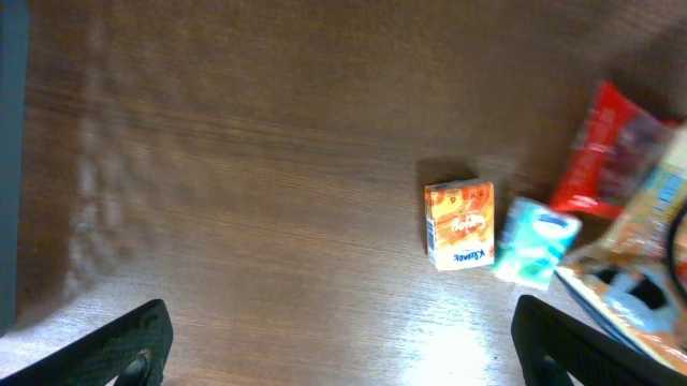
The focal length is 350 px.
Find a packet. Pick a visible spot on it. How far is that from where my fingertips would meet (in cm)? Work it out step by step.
Where the fingertips would meet: pixel (341, 317), depth ≈ 9.5 cm
Packet: pixel (624, 138), depth ≈ 28.2 cm
Forward = object depth - fingertip depth = 28.2 - 9.5 = 18.7 cm
Right of the fingertips ≈ 22.9 cm
Down from the fingertips ≈ -7.9 cm
Straight-line distance = √(forward² + right² + down²) = √(18.7² + 22.9² + (-7.9)²) = 30.6 cm
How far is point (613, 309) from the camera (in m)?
0.271
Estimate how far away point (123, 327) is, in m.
0.075
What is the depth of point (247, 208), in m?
0.308
